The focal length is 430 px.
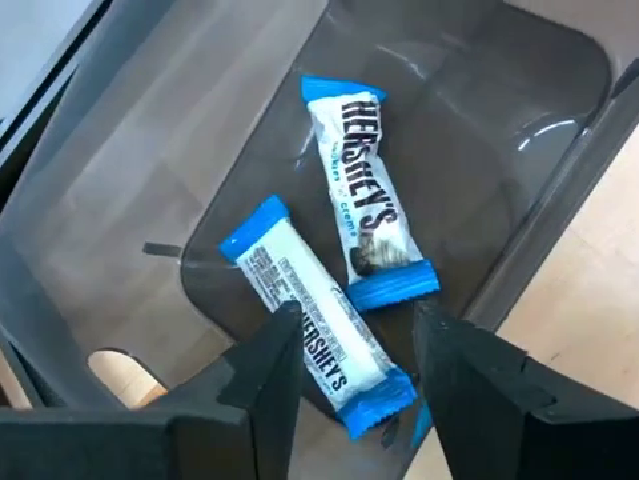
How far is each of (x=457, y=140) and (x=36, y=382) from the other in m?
0.222

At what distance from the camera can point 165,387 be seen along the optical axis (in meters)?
0.203

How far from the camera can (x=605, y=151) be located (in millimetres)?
154

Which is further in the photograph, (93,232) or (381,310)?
(93,232)

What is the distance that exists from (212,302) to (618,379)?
0.533 ft

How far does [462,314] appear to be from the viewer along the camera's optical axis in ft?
0.538

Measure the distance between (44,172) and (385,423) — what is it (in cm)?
22.1

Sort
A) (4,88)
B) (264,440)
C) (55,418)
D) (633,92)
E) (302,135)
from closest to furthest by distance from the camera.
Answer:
(55,418), (264,440), (633,92), (302,135), (4,88)

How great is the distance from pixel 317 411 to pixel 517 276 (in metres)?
0.096

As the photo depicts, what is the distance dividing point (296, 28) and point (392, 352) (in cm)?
15.1

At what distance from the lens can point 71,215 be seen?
0.234 meters

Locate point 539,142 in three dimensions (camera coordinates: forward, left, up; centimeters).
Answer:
(16.2, -8.3, 3.7)

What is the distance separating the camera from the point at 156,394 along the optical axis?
0.204 meters

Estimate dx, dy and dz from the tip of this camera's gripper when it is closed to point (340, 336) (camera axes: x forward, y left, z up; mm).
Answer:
(50, 3, -16)

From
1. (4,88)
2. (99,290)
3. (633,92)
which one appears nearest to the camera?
(633,92)

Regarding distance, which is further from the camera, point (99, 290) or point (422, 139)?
point (99, 290)

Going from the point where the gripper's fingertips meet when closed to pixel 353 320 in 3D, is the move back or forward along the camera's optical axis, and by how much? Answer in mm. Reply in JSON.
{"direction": "forward", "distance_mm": 51}

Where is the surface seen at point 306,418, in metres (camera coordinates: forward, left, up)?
(0.179, 0.005, -0.074)

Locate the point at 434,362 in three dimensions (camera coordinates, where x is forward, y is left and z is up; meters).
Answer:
(0.090, -0.024, -0.026)

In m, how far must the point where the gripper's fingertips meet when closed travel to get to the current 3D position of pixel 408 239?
0.059

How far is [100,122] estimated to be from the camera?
23.4 centimetres

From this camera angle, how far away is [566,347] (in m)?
0.152

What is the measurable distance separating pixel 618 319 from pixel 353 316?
92 mm

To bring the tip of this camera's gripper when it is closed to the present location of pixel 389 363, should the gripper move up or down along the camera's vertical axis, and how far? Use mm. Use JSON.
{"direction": "down", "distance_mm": 25}

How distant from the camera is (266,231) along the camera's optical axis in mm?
176

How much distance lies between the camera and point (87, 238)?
228mm

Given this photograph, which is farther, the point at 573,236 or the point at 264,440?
the point at 573,236
